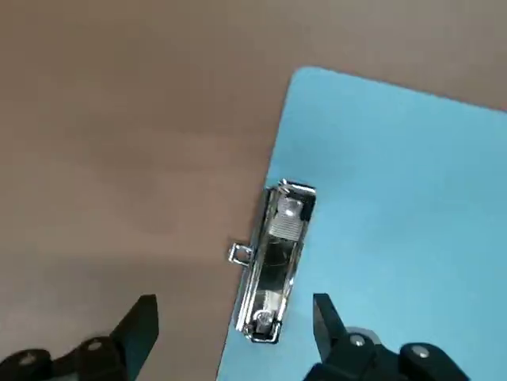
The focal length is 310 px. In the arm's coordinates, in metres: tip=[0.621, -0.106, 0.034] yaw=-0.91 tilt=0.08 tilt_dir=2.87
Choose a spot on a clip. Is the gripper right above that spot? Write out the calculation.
Clip: pixel (277, 263)
Where the gripper would land: (242, 278)
Gap right in the picture: about 0.021 m
Gap up in the picture: about 0.010 m
Picture right, in the arm's axes = (cos(yaw), sin(yaw)) = (cos(-0.91), sin(-0.91)) = (0.614, -0.790)
Picture up, in the arm's axes = (-sin(yaw), cos(yaw)) = (0.790, 0.614)
Move = gap right * picture right + gap up * picture up = 0.021 * (0.614, -0.790) + 0.010 * (0.790, 0.614) = (0.021, -0.010) m
Goal = tip + move = (0.621, -0.106) + (0.021, -0.010) = (0.642, -0.116) m
Length of the move = sqrt(0.021^2 + (-0.010)^2) = 0.023 m
Lined up (within 0.02 m)? 0.023 >= 0.02, so no
